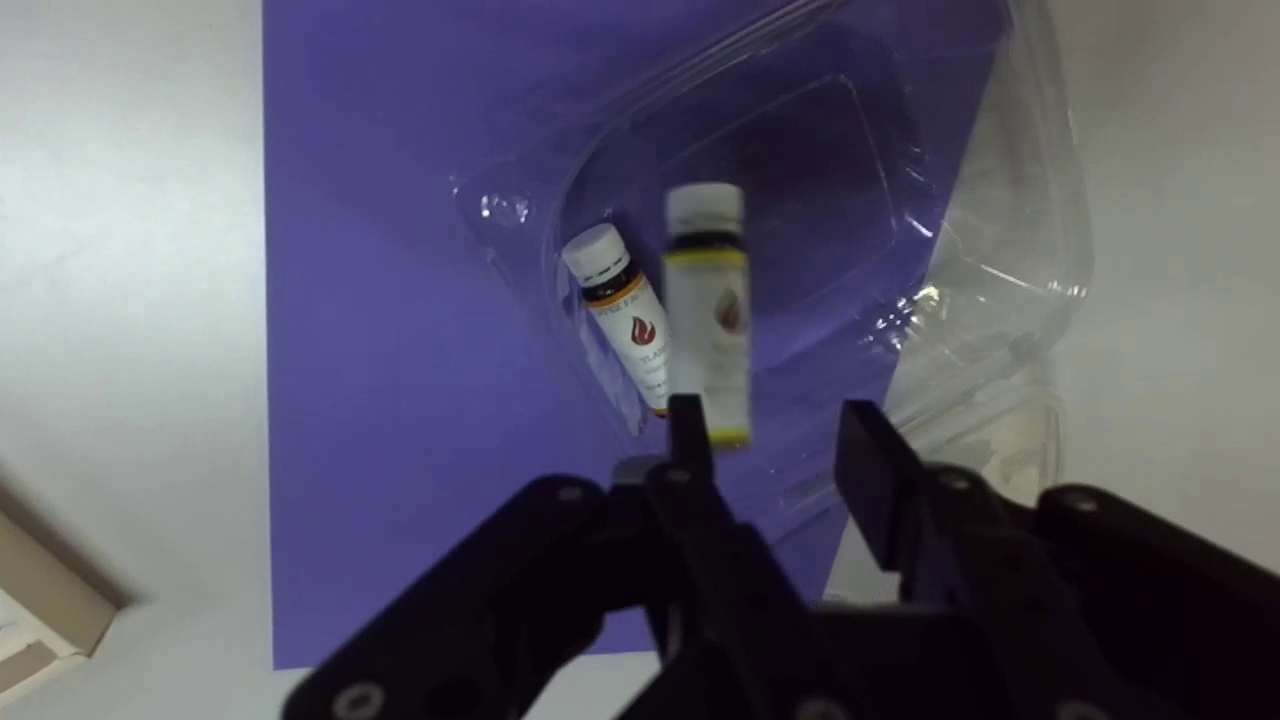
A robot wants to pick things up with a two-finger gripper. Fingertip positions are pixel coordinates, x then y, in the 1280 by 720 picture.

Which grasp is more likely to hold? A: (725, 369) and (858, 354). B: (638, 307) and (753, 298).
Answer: B

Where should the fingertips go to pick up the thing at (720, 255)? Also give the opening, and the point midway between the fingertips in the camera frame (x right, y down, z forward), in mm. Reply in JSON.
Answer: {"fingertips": [[629, 298], [759, 293]], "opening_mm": 47, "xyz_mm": [18, -24, 254]}

